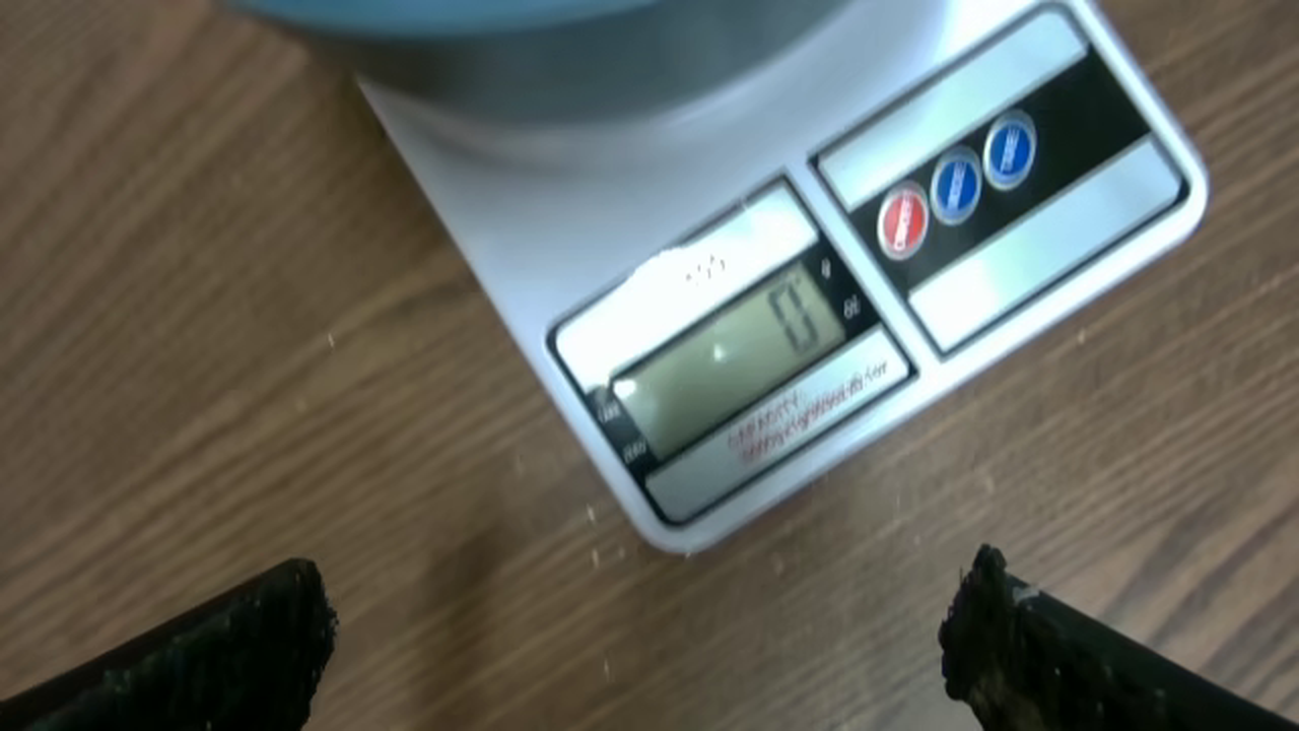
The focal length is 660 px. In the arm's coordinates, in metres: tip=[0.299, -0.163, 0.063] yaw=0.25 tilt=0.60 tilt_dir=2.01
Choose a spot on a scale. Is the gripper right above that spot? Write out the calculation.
Scale: pixel (764, 256)
Spot straight below the gripper: (680, 547)
Error right in the picture ~ 0.020 m
Error up in the picture ~ 0.066 m
Picture right, in the arm's axes = (cos(yaw), sin(yaw)) = (cos(0.25), sin(0.25)) = (0.969, 0.247)
Picture up, in the arm's axes = (-sin(yaw), cos(yaw)) = (-0.247, 0.969)
Move = error right * picture right + error up * picture up = 0.020 * (0.969, 0.247) + 0.066 * (-0.247, 0.969) = (0.003, 0.069) m
Goal = tip + move = (0.299, -0.163) + (0.003, 0.069) = (0.302, -0.094) m
Length of the move = sqrt(0.003**2 + 0.069**2) = 0.069 m
Lined up (within 0.02 m)? 0.069 >= 0.02, so no
